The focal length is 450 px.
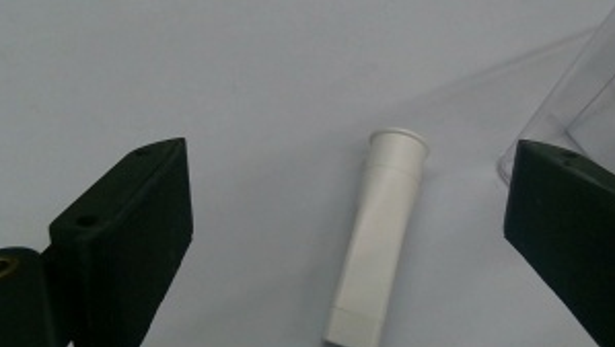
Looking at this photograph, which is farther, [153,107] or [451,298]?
[153,107]

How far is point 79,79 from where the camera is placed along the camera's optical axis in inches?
9.33

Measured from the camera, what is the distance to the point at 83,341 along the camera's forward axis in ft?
0.239

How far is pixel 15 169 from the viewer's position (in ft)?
0.701

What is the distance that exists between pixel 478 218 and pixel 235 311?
11.1 centimetres

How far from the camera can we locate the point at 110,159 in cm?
21.4

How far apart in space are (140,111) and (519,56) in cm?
20.1

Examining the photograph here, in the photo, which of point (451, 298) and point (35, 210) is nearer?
point (451, 298)

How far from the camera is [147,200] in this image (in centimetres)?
8.1

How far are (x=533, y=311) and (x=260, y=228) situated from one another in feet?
0.384

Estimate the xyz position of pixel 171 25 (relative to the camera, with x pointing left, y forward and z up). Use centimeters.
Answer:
(7.7, 25.3, 8.4)

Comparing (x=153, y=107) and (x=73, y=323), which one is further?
(x=153, y=107)

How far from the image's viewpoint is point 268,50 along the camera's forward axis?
24.2 centimetres

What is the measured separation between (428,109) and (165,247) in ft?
0.542

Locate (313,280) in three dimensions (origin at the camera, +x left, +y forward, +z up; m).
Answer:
(-0.003, 0.185, -0.044)

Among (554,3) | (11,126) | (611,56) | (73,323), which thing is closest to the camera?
(73,323)

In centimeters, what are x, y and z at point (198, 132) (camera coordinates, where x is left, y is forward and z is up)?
(5.3, 22.0, 2.0)

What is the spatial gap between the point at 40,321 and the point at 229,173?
152 millimetres

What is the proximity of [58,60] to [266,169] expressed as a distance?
13.4 cm

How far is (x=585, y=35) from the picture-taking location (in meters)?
0.239

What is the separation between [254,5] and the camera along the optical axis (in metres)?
0.258

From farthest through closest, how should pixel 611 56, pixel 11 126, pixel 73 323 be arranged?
pixel 11 126 → pixel 611 56 → pixel 73 323

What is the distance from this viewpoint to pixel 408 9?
253 millimetres
